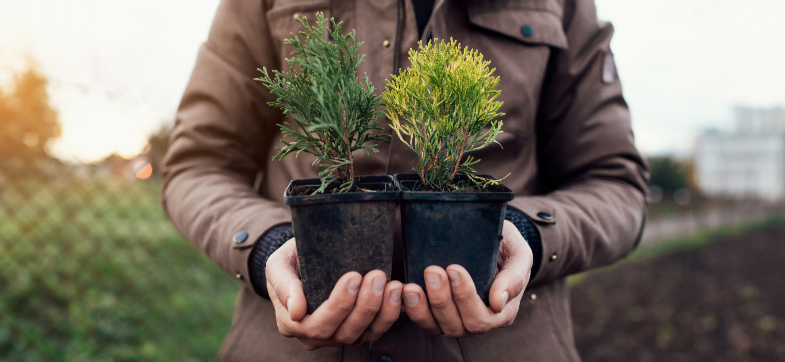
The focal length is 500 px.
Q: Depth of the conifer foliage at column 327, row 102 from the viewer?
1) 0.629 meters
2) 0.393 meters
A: 2
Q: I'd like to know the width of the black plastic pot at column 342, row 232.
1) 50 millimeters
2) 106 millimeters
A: 2
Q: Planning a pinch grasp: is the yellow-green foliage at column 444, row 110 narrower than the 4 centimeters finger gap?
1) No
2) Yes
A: 1
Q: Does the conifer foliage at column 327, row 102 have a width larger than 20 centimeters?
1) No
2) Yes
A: 1
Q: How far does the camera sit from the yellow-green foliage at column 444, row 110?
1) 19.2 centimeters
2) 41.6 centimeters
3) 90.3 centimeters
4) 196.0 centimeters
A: 2
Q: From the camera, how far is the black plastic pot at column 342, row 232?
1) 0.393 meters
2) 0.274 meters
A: 1
